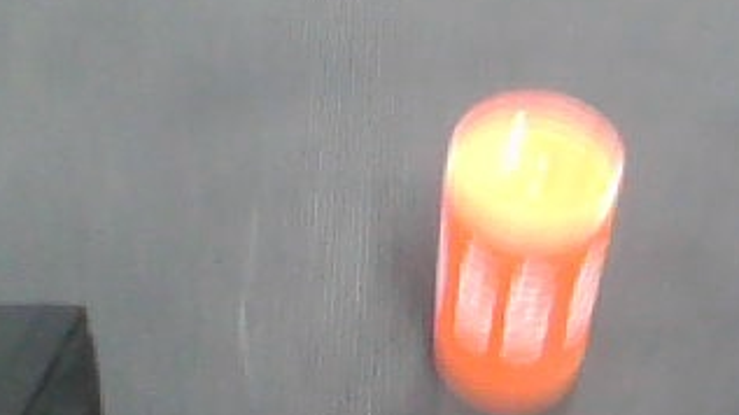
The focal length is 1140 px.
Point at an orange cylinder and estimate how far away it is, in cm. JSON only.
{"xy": [523, 250], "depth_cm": 27.2}
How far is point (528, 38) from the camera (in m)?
0.44
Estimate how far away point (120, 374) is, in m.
0.32
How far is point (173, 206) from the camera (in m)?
0.37
